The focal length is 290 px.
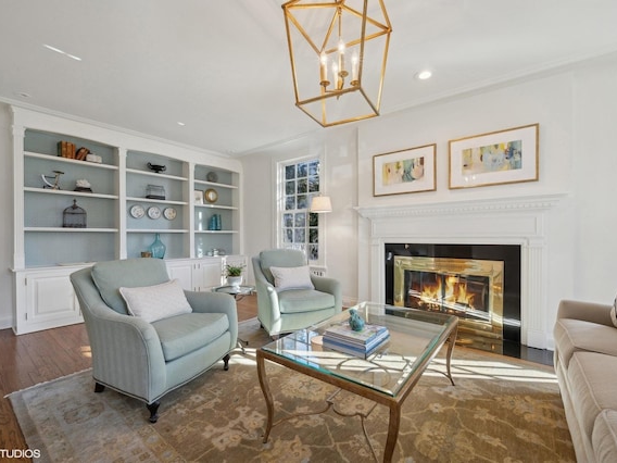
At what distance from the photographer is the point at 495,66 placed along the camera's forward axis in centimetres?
261

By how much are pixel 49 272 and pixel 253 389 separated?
2.94m

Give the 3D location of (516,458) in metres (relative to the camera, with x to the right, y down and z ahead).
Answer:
(0.98, 1.07, 1.41)

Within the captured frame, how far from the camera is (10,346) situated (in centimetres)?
270

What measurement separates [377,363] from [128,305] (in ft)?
5.45

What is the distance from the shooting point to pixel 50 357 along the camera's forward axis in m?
2.47

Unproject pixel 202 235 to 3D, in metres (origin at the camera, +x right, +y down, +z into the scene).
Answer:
(-1.98, 0.07, 5.30)

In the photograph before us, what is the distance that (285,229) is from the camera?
5012 millimetres

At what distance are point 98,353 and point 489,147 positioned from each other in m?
3.74

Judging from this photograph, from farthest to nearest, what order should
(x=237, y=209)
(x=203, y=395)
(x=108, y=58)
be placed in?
(x=237, y=209) > (x=108, y=58) > (x=203, y=395)

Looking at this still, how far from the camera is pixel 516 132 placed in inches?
112

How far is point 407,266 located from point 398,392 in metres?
2.46

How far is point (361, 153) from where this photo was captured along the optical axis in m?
3.84

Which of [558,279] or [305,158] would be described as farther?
[305,158]

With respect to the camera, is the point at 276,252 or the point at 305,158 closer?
the point at 276,252

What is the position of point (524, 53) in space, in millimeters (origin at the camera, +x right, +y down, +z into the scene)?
(1750, -1446, 2425)

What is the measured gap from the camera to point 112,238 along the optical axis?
13.5 ft

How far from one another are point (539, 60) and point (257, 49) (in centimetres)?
236

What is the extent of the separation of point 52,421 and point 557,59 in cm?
444

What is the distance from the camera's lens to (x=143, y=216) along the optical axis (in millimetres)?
4475

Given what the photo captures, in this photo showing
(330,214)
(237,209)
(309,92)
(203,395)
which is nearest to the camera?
(203,395)

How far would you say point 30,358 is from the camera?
245 cm
